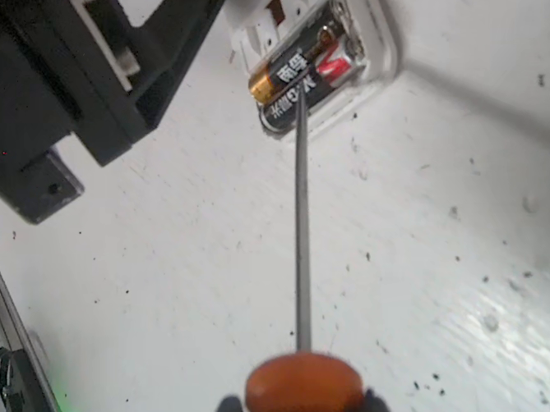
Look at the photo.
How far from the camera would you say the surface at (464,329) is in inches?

5.4

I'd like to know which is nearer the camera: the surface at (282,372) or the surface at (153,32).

surface at (282,372)

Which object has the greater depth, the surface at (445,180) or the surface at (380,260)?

surface at (380,260)

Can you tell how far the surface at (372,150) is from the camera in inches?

6.0

